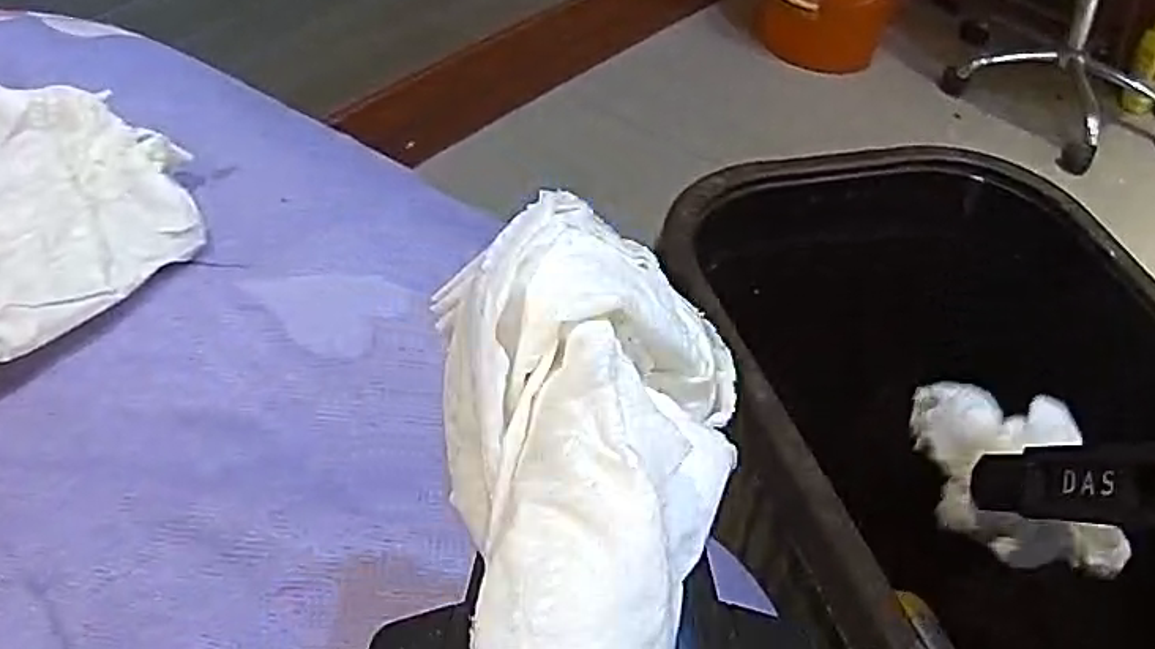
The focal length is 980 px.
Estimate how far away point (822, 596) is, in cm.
26.7
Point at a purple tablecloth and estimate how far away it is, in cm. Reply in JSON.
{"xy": [90, 629], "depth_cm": 18.9}
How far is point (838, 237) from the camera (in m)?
0.446
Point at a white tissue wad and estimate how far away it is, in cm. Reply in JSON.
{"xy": [584, 455], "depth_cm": 9.8}
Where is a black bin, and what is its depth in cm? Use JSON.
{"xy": [926, 329], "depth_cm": 47.7}
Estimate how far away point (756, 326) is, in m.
0.455
